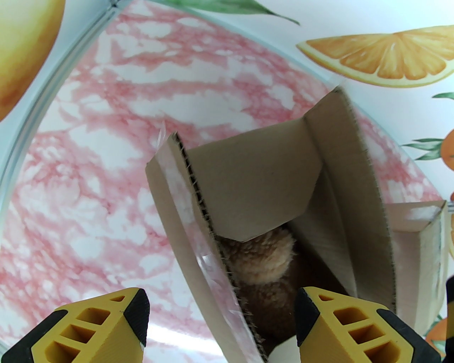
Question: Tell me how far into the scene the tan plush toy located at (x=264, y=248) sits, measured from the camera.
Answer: about 6.4 in

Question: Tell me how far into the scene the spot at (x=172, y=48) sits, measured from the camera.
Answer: about 13.0 in

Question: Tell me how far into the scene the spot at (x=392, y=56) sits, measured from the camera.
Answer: about 11.0 in

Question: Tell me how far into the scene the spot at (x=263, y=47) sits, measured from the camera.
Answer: about 14.8 in

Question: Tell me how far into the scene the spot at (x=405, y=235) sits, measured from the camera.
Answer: about 9.7 in

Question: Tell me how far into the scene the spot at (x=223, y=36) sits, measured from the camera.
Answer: about 14.1 in

